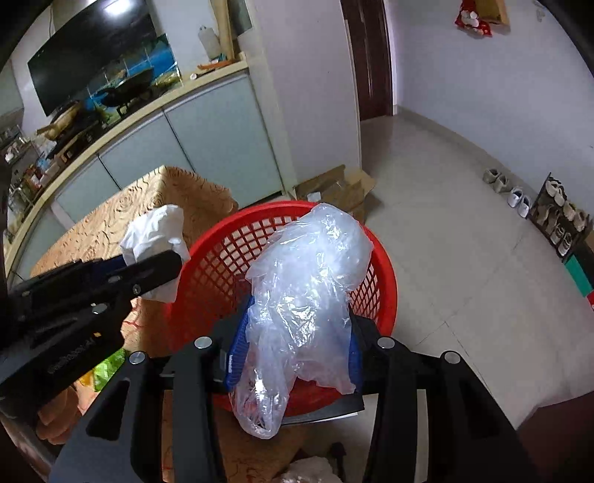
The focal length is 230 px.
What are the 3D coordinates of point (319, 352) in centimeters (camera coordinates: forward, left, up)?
(7.9, -0.9, -4.0)

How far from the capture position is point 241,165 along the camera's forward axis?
103.8 cm

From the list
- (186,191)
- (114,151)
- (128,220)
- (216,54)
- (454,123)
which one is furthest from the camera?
(454,123)

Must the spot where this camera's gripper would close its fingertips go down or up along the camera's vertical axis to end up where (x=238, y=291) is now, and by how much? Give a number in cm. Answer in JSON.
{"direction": "down", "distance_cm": 2.3}

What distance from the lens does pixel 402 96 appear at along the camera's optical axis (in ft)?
5.272

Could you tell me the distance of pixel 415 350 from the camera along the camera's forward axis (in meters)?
0.669

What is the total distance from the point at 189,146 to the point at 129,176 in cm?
31.5

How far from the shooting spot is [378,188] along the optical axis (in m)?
1.181

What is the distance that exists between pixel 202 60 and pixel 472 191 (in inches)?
71.06

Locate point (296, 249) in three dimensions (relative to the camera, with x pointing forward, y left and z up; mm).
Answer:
(103, -1, -2)

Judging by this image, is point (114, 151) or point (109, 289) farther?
point (114, 151)

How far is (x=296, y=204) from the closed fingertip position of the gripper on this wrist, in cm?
13.3

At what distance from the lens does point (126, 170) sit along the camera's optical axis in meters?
0.772

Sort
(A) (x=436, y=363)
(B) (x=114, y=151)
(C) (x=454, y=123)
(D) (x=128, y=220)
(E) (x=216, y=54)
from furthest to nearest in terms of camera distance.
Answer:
(C) (x=454, y=123) → (E) (x=216, y=54) → (B) (x=114, y=151) → (D) (x=128, y=220) → (A) (x=436, y=363)

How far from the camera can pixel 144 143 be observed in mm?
741

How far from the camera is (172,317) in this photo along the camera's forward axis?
0.180 metres

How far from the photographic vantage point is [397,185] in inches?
46.29

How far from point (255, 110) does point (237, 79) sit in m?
0.172

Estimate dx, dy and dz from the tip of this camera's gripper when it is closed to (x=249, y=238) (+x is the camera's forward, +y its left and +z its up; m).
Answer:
(0.139, 0.055, 0.043)

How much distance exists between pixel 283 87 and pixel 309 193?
1.514 ft

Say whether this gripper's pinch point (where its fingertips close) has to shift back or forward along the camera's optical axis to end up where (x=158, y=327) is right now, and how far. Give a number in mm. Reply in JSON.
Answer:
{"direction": "forward", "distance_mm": 69}

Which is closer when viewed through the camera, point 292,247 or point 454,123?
point 292,247

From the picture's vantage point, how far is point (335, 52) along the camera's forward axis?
56.5cm

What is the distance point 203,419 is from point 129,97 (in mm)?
1273

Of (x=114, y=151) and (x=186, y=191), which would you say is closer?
(x=186, y=191)

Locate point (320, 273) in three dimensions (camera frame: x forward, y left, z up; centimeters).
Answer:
(9.2, -1.0, -1.2)

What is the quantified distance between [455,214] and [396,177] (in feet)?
1.376
